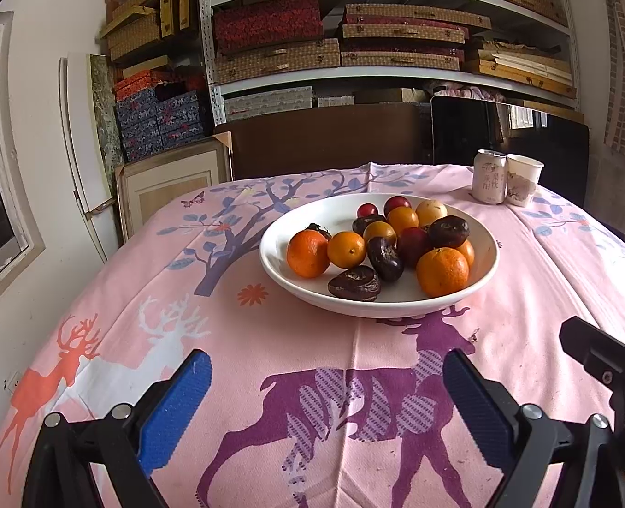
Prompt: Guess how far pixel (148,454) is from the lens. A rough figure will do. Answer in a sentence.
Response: I'd estimate 0.05 m.

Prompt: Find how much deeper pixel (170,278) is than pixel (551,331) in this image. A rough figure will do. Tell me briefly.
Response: Around 0.14 m, I think.

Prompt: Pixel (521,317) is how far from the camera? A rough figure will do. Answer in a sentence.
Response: Its depth is about 0.21 m.

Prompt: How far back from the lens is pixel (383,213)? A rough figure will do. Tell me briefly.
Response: Roughly 0.39 m.

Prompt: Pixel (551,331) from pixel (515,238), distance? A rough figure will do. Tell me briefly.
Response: Best guess: 0.18 m.

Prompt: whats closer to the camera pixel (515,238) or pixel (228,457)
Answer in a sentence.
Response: That's pixel (228,457).

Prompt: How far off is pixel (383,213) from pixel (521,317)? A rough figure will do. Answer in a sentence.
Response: It's about 0.24 m.

